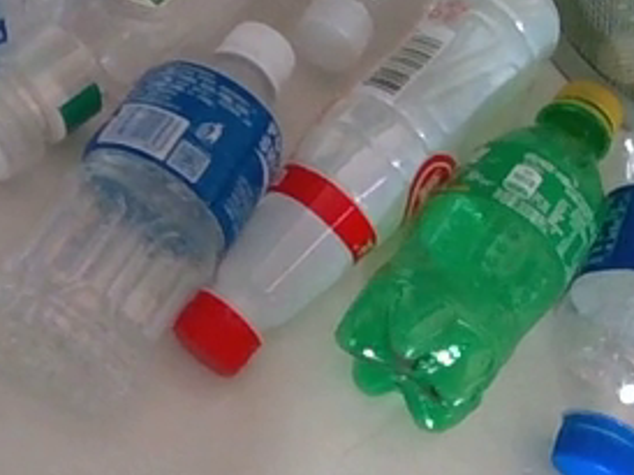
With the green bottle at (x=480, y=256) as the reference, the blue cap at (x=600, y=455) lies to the right in the picture.
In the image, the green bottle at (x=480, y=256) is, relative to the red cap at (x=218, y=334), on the right.
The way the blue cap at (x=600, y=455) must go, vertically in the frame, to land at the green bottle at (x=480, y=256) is up.
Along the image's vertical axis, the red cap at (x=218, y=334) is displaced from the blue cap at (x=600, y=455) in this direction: up.
